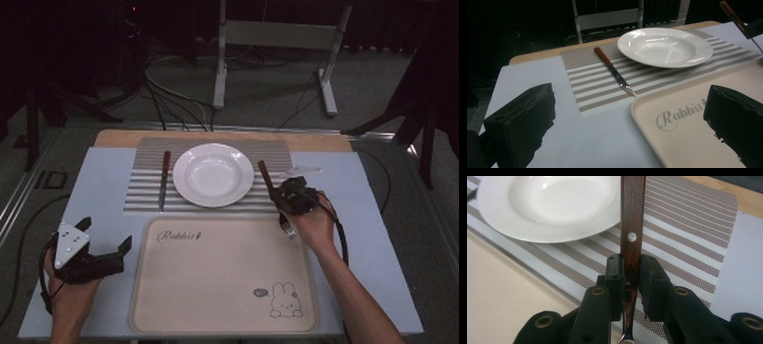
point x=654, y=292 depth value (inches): 2.9
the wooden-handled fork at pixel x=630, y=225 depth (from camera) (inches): 3.3
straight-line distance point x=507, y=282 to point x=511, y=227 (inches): 2.4
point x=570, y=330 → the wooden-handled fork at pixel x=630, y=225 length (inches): 2.3
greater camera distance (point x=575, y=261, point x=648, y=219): point x=648, y=219
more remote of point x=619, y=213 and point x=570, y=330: point x=619, y=213
